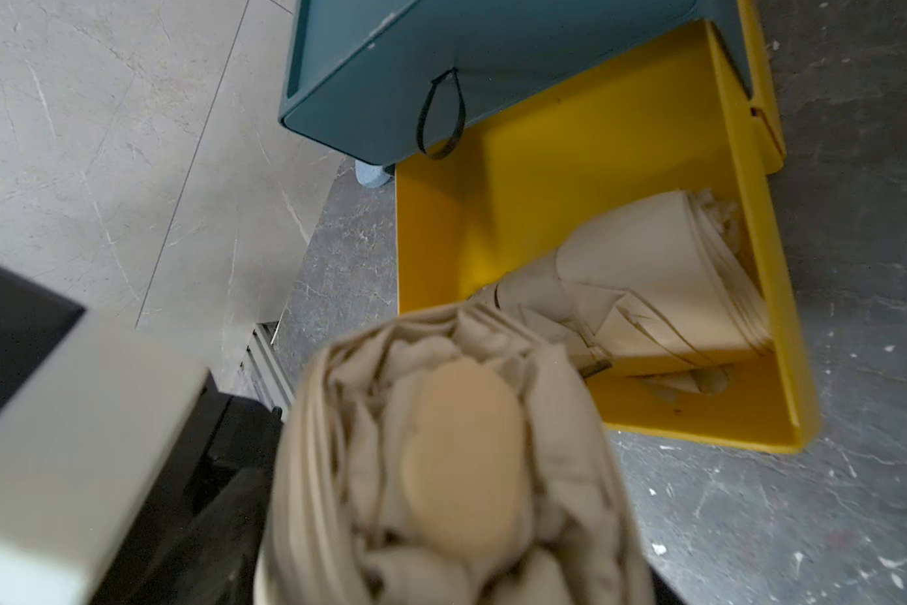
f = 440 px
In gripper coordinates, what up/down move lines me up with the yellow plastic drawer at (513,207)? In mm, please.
Down by 29 mm
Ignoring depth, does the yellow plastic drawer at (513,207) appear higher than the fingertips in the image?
Yes
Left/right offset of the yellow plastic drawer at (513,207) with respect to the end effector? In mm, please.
Right by 65 mm
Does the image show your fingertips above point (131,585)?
Yes
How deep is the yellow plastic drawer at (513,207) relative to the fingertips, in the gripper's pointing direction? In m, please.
0.220 m
